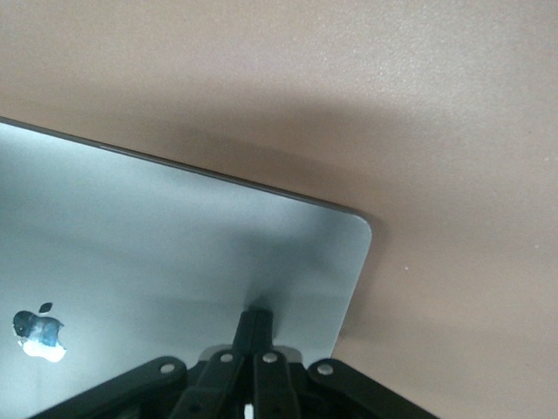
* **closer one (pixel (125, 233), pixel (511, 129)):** Pixel (511, 129)
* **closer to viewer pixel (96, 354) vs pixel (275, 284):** Pixel (275, 284)
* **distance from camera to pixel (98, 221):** 16 cm
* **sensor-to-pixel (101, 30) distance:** 14 cm
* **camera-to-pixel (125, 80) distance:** 14 cm
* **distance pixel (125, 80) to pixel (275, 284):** 11 cm
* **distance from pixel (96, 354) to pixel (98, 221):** 8 cm
